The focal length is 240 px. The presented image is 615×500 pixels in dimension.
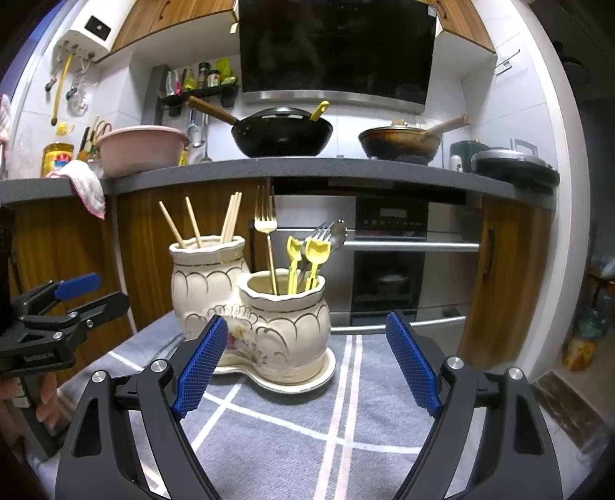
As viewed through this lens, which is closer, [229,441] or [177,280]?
[229,441]

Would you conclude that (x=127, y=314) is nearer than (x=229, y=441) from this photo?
No

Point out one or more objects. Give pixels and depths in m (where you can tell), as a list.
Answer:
- silver fork (321, 230)
- oven (392, 261): 0.560 m
- grey checked cloth (307, 404): 0.207 m
- gold fork (265, 215): 0.286 m
- cream ceramic double-pot utensil holder (246, 307): 0.206 m

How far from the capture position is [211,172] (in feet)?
1.584

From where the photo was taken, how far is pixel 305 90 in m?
0.915

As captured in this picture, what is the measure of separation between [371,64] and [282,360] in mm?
1175

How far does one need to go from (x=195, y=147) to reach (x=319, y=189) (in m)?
0.796

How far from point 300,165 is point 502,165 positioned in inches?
24.61

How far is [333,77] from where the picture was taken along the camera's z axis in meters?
0.860

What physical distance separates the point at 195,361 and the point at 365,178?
49.9 cm

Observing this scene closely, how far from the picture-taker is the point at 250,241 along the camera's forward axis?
0.533m

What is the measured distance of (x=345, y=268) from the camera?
563 millimetres

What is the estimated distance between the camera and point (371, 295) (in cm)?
57.9

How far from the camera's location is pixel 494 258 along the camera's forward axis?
0.559 metres

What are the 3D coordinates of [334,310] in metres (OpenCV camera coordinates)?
(0.067, 0.144, 0.587)

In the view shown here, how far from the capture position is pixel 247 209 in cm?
53.0

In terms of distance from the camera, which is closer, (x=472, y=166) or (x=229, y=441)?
(x=229, y=441)

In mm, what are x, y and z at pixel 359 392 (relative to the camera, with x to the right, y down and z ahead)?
(55, 149, 219)
